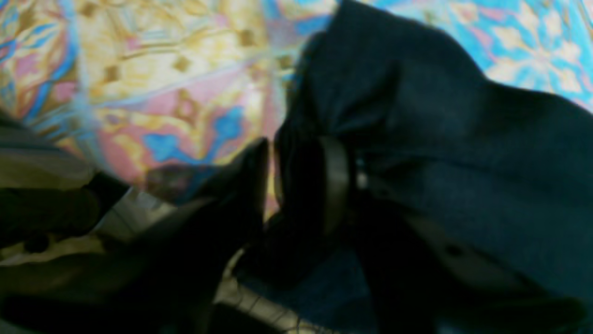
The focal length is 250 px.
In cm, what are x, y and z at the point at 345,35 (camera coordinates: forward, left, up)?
(12.2, -2.2, 6.5)

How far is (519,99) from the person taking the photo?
0.122 metres

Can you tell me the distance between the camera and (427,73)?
0.122 meters

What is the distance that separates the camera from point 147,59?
0.401ft

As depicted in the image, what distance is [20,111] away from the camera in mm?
120

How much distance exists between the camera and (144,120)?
12.2 cm

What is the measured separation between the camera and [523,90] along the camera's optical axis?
0.409 feet

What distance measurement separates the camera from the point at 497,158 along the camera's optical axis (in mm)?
122

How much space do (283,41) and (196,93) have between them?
0.050 m

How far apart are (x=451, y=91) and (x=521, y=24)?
0.056 meters

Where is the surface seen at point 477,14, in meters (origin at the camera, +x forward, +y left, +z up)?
(0.128, -0.091, 0.080)

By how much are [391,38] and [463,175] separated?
0.246 feet

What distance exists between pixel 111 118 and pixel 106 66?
0.085ft

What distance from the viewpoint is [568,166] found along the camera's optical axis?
12.0 centimetres

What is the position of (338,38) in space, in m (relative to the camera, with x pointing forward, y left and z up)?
(0.122, -0.018, 0.064)

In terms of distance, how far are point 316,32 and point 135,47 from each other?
3.50 inches

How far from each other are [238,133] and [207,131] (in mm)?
15

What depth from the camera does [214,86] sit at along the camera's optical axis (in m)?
0.123
